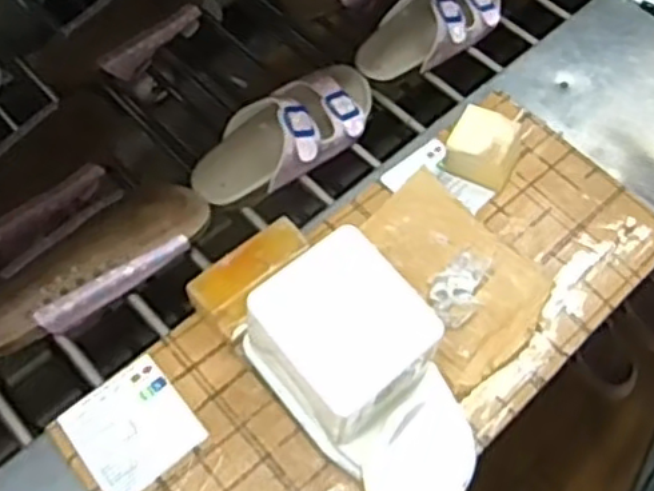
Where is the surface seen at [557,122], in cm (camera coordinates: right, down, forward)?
(23.7, -12.6, 80.9)

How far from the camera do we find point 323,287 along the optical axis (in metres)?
0.59

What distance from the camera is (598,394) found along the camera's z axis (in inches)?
57.58

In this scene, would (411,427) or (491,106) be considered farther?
(491,106)

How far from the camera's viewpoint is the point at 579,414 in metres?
1.45

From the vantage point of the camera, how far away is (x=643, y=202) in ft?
2.44

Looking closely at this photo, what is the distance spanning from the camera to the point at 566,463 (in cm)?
142.8

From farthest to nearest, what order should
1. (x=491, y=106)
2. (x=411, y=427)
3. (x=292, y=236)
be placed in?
(x=491, y=106) > (x=292, y=236) > (x=411, y=427)

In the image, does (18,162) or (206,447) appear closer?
(206,447)

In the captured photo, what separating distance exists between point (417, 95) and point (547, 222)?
0.23 m

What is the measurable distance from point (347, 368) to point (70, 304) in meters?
0.29

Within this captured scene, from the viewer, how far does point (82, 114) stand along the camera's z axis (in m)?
0.88

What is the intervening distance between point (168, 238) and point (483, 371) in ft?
1.01

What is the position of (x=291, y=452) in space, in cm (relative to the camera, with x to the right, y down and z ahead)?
(-2.3, 15.0, 64.7)

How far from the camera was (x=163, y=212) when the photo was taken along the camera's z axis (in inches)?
30.96

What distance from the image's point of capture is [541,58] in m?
0.86

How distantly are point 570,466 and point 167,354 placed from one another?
0.96 m

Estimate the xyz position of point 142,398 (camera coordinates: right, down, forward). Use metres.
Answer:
(-0.137, 0.112, 0.676)

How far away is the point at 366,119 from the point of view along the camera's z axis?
84.5 cm

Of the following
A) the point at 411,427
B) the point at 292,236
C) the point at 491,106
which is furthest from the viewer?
the point at 491,106

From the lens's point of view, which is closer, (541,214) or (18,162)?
(541,214)

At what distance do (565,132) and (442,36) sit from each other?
17.7 centimetres

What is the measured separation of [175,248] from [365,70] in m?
0.29
